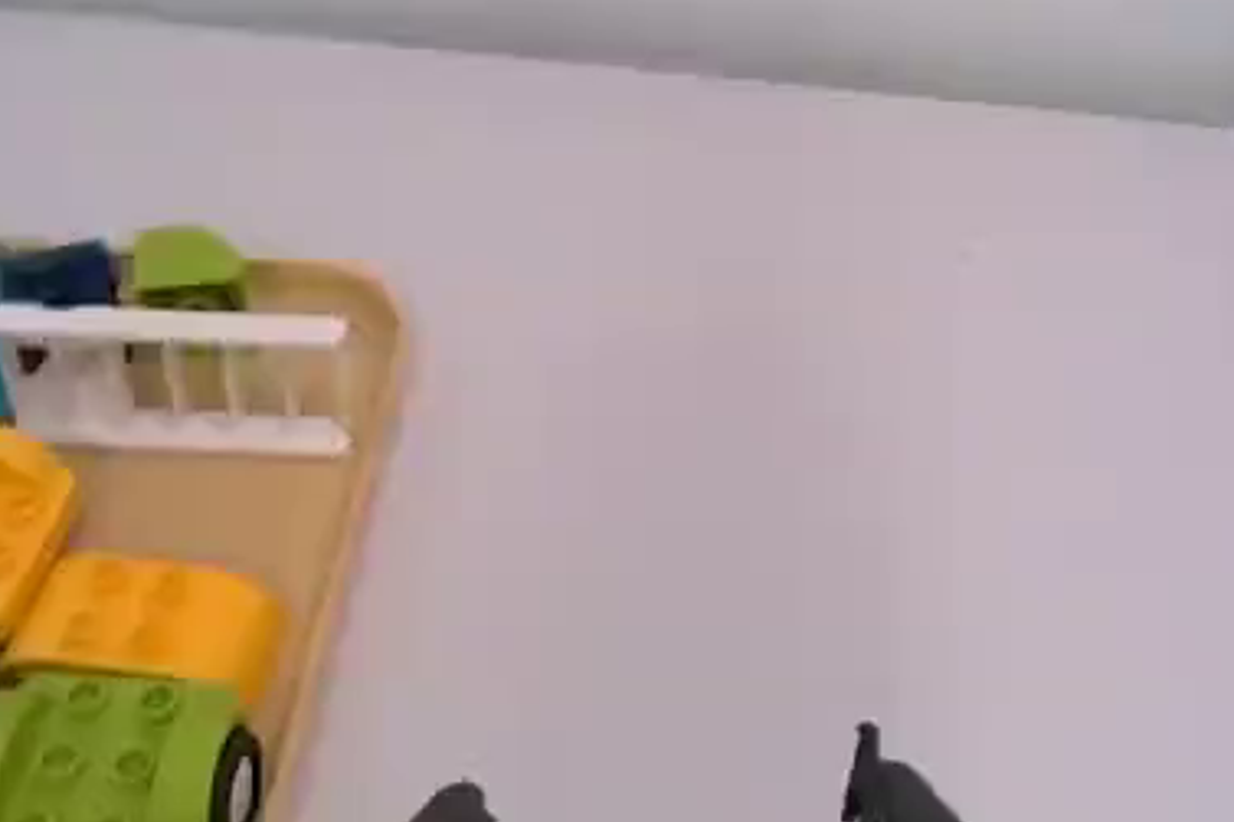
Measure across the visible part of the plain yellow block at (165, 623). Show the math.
Physical size ≈ 5.8 cm
Endpoints: (38, 601), (280, 644)
Size in the image = √((280 − 38)² + (644 − 601)²) = 246 px
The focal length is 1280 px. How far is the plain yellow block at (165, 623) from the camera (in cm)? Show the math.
Depth = focal length × physical size ÷ size in the image = 1280 × 5.8 ÷ 246 = 30.2 cm
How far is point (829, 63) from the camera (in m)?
0.571
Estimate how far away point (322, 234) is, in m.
0.453
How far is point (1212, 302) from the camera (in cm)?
46.1
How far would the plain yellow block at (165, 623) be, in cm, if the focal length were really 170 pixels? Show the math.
Depth = focal length × physical size ÷ size in the image = 170 × 5.8 ÷ 246 = 4.0 cm
